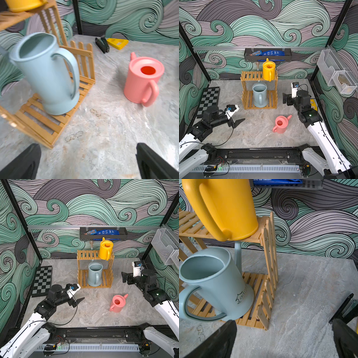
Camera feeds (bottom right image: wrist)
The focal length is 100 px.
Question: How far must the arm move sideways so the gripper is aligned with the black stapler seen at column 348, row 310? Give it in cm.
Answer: 24.4 centimetres to the right

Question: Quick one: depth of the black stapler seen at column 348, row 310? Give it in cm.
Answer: 37.2 centimetres

